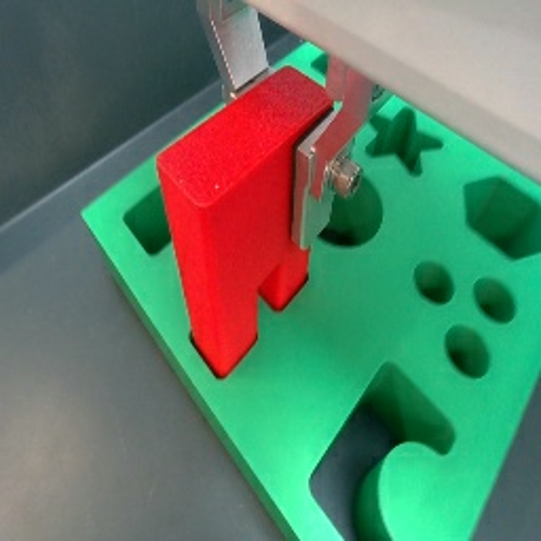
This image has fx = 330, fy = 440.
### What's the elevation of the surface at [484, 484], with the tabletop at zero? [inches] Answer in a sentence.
Its height is 1.9 inches.

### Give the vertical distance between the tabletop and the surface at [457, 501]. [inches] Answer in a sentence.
It's 1.9 inches up.

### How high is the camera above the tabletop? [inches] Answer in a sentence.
It's 7.9 inches up.

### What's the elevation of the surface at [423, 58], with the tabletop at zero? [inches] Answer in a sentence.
It's 6.5 inches up.

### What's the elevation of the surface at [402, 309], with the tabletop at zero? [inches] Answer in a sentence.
It's 1.9 inches up.

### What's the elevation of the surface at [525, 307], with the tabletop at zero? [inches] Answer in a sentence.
It's 2.0 inches up.

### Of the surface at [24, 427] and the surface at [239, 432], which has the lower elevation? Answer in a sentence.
The surface at [24, 427] is lower.

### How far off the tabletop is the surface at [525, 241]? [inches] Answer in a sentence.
Its height is 1.3 inches.

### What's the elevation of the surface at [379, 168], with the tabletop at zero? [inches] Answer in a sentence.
It's 2.0 inches up.

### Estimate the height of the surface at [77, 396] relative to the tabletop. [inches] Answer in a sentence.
Its height is 0.0 inches.

